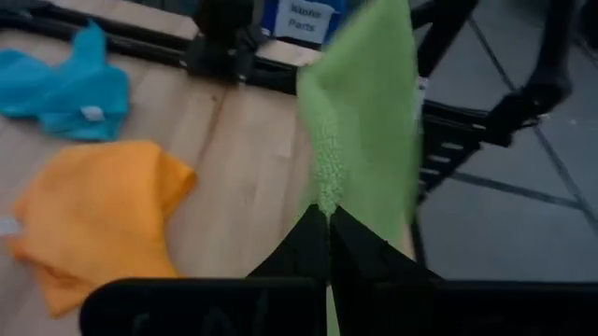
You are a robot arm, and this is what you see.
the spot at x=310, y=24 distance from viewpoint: 160.8 cm.
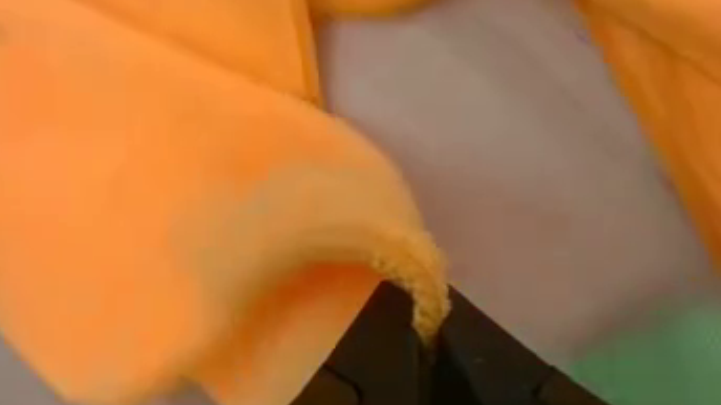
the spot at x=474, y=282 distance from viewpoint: 22.4 cm.
